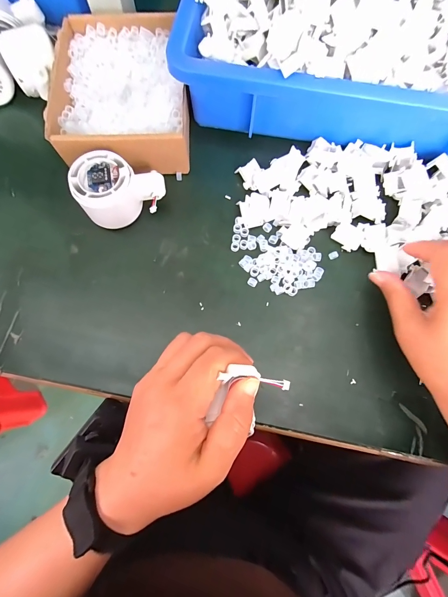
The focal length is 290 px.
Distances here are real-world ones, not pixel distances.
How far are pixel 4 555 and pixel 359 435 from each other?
0.31 metres

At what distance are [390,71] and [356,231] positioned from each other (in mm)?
149

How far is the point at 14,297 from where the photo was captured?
28.7 cm

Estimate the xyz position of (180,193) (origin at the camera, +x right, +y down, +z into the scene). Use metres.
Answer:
(-0.048, -0.117, 0.328)

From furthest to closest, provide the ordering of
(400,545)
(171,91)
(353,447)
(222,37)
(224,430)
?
(400,545) → (171,91) → (222,37) → (353,447) → (224,430)

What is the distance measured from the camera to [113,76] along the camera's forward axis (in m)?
0.33

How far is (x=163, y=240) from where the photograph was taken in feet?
1.01

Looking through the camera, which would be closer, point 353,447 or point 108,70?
point 353,447

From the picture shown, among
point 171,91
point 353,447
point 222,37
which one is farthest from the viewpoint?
point 171,91

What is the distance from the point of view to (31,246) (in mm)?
298

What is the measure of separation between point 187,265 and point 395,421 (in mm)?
242

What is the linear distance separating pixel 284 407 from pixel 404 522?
0.28m

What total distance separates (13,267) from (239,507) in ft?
1.54

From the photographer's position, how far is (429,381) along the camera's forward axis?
230mm

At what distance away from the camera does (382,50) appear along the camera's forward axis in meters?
0.29

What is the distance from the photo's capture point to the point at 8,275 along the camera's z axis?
0.955 feet

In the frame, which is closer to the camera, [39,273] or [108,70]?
[39,273]

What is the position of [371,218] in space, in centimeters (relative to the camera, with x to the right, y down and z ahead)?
(15.7, -8.5, 31.2)

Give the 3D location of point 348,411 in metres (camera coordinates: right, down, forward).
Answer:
(0.112, 0.101, 0.263)

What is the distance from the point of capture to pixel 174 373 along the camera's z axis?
0.644ft

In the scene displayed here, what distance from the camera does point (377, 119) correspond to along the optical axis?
1.008ft

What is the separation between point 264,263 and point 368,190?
14.5 centimetres

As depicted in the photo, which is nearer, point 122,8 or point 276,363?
point 276,363
